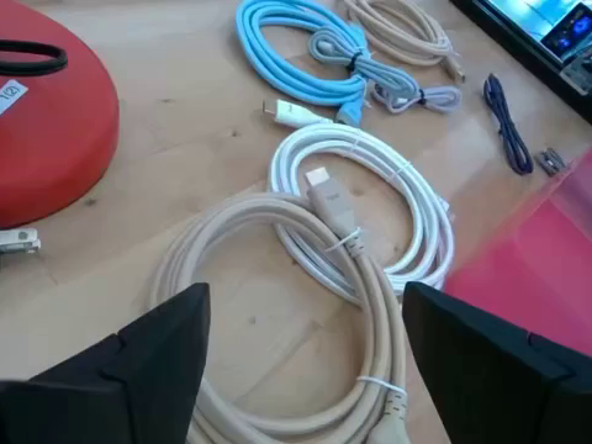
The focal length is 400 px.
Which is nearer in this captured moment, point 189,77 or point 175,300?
point 175,300

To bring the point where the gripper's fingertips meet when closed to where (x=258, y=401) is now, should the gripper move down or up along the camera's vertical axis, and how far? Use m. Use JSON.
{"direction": "down", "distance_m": 0.065}

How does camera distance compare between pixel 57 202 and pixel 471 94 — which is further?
pixel 471 94

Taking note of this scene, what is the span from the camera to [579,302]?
13.71 inches

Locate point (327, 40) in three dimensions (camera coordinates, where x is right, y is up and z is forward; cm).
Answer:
(2.9, 17.5, 38.7)

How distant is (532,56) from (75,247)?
71.9 centimetres

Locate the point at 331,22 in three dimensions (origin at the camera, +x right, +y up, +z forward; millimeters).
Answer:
(34, 199, 401)

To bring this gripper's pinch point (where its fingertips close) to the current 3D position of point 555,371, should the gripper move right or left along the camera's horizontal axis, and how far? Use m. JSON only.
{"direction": "right", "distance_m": 0.037}

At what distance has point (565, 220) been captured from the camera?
41.2 centimetres

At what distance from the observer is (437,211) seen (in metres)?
0.308

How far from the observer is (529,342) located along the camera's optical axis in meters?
0.074

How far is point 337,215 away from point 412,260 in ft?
0.281

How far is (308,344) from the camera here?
0.705ft

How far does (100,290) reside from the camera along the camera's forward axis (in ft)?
0.592

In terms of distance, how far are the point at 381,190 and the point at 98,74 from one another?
8.31 inches

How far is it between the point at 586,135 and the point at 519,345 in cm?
66.7

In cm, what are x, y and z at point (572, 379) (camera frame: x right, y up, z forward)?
(4.1, -2.3, 6.1)

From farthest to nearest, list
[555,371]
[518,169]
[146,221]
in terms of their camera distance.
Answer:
[518,169] → [146,221] → [555,371]

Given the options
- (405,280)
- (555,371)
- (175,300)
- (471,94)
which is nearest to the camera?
(555,371)

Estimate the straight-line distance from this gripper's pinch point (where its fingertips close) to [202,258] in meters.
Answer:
0.105

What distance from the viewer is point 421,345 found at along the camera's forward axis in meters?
0.098

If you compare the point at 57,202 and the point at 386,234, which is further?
the point at 386,234

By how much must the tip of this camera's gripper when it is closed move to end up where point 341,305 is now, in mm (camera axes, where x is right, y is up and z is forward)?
(24, -29, 129)

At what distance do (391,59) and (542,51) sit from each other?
1.228 feet

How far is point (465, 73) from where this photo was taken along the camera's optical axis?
0.530 metres

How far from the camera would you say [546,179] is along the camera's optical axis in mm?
459

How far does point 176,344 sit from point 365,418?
0.465ft
